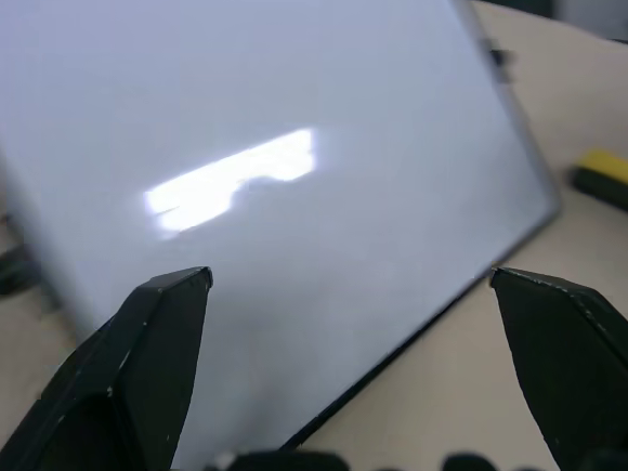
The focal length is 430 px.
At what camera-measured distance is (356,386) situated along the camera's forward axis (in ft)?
0.60

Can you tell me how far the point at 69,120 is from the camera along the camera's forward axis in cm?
15.0

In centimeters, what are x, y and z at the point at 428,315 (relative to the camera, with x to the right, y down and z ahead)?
(5.7, 4.0, 21.1)

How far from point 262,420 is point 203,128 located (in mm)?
117

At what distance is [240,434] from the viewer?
153 mm

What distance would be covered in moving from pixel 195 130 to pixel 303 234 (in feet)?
0.20

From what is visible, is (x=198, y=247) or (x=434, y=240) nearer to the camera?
(x=198, y=247)

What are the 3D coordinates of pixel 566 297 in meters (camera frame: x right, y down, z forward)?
(0.045, 0.011, 0.075)

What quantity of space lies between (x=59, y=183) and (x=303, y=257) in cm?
9.4

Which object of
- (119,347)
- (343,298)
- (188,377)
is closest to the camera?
(119,347)

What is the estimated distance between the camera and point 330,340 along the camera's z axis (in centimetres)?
18.1

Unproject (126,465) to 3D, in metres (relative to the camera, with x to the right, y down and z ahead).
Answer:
(-0.029, 0.035, 0.064)

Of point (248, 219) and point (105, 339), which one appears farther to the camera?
point (248, 219)

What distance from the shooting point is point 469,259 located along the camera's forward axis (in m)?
0.23

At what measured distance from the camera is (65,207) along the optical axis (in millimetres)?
143

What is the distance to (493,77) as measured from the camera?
0.28 m

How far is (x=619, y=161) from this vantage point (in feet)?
1.01

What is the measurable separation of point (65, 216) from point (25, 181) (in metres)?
0.02

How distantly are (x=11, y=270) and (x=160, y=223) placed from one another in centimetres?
4.8

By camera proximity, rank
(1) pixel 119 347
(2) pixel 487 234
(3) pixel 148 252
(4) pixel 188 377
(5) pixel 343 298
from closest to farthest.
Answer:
(1) pixel 119 347 → (4) pixel 188 377 → (3) pixel 148 252 → (5) pixel 343 298 → (2) pixel 487 234

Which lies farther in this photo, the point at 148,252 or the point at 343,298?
the point at 343,298

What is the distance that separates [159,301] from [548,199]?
288 mm

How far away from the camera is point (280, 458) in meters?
0.05
